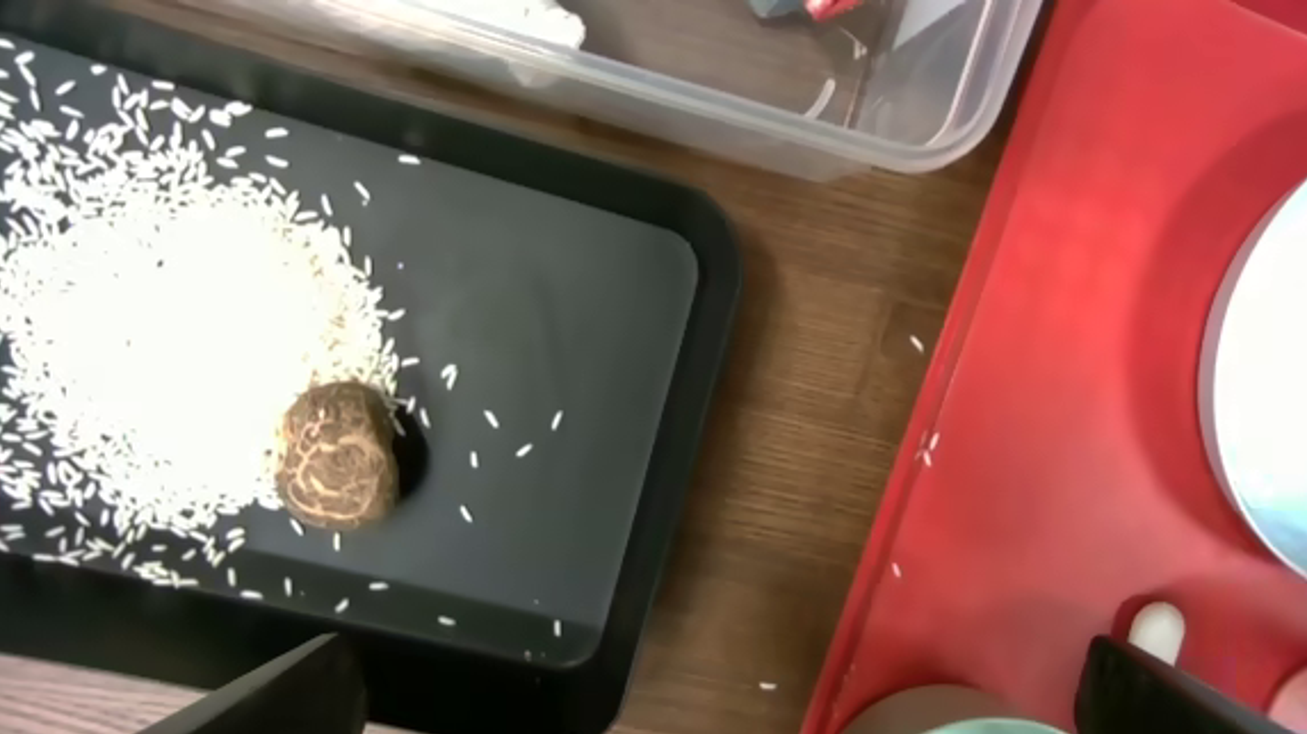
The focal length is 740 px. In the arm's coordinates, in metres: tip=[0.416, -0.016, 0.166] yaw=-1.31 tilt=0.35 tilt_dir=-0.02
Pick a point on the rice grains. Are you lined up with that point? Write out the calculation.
Rice grains: at (133, 320)
Spot straight below the gripper: (676, 459)
Error right in the image ≈ -0.177 m
Error up in the image ≈ 0.044 m
Image right, in the arm's axes = (cos(yaw), sin(yaw)) = (cos(-1.31), sin(-1.31)) = (0.258, -0.966)
Image up, in the arm's axes = (-sin(yaw), cos(yaw)) = (0.966, 0.258)
Move = error right * image right + error up * image up = -0.177 * (0.258, -0.966) + 0.044 * (0.966, 0.258) = (-0.003, 0.182) m
Target = tip + move = (0.416, -0.016) + (-0.003, 0.182) = (0.413, 0.166) m
Length of the move = sqrt((-0.003)^2 + 0.182^2) = 0.182 m
Lined up (within 0.02 m)? 0.182 >= 0.02, so no
